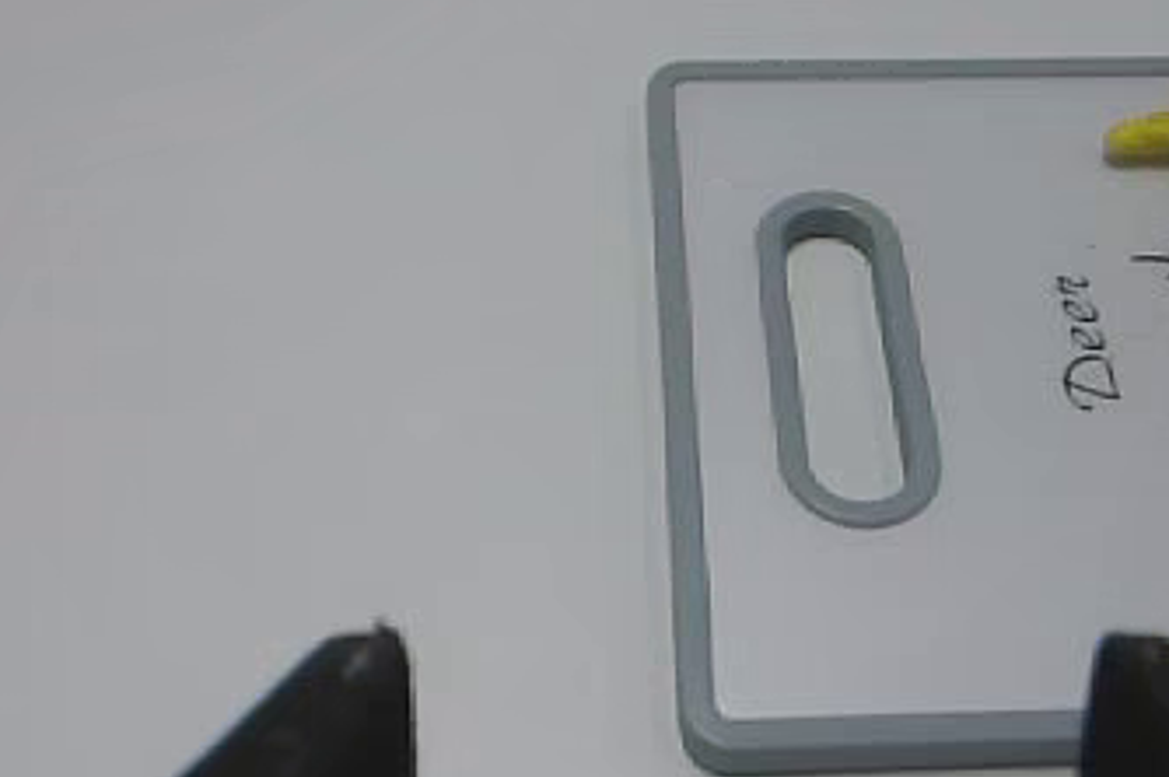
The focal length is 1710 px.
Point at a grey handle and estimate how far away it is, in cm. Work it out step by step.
Location: (799, 218)
Edge pixels: (773, 370), (918, 349)
Size in the image = sqrt((918 - 773)^2 + (370 - 349)^2) = 147 px
Physical size: about 3.9 cm
Distance = focal length * physical size / size in the image = 1710 * 3.9 / 147 = 45.4 cm
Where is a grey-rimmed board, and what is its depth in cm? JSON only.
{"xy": [908, 635], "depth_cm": 39.7}
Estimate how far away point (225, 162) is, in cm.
49.9
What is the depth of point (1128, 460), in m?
0.43
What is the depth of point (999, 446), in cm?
43.4
